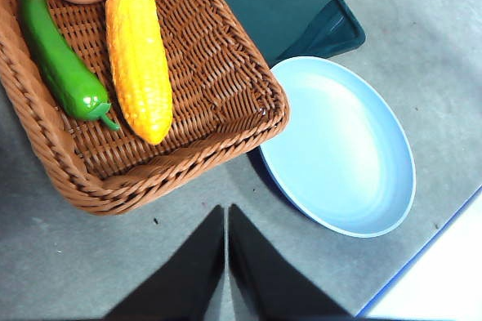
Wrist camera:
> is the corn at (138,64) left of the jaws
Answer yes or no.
Yes
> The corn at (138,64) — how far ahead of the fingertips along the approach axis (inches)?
Approximately 7.1 in
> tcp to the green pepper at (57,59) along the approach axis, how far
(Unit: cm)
Approximately 16.7 cm
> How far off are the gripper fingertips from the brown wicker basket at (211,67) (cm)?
Approximately 24.0 cm
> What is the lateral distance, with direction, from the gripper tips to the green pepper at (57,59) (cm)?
Left by 12.4 cm
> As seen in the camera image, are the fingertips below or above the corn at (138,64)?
Below
